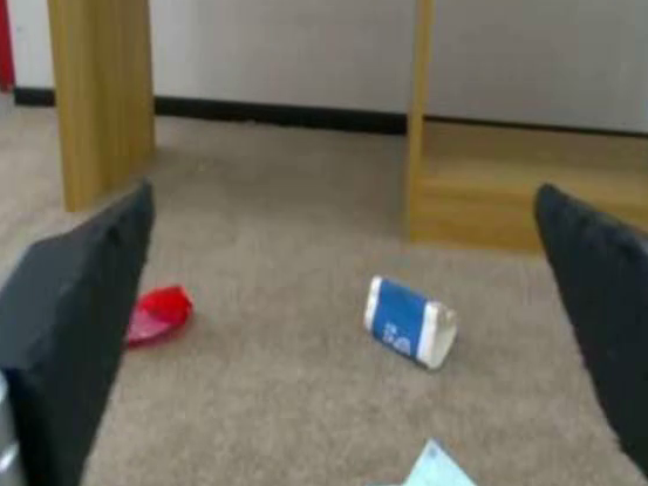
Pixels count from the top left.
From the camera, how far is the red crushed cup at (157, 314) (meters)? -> The camera is separated from the red crushed cup at (157, 314) by 0.779 meters.
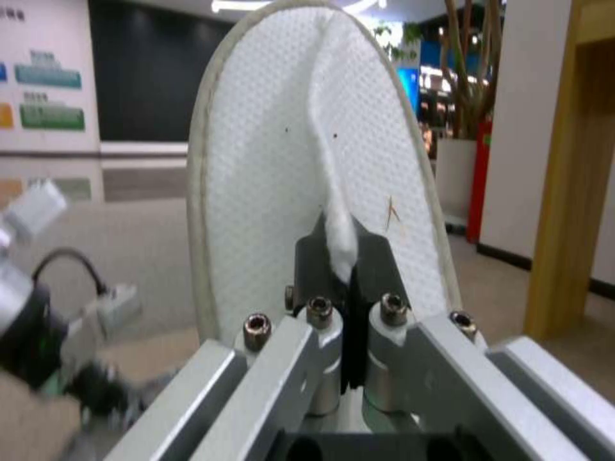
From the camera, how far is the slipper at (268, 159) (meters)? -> The camera is separated from the slipper at (268, 159) by 0.137 meters.
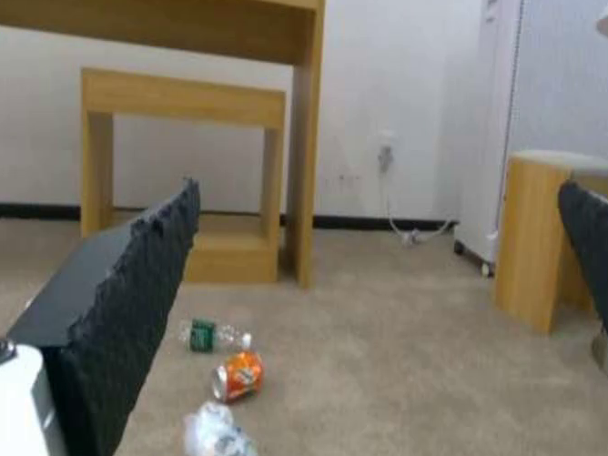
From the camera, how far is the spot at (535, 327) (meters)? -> The camera is separated from the spot at (535, 327) by 1.343 meters.
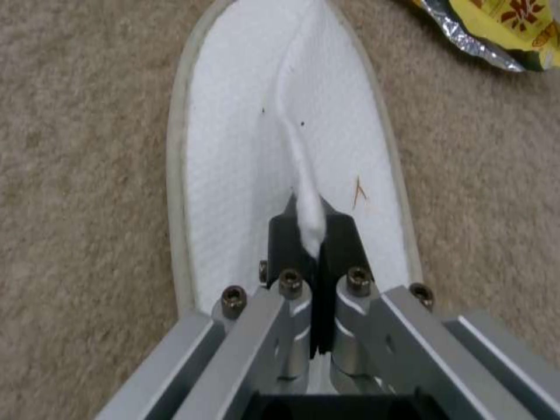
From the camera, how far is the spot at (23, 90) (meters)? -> The camera is separated from the spot at (23, 90) by 0.142 meters.
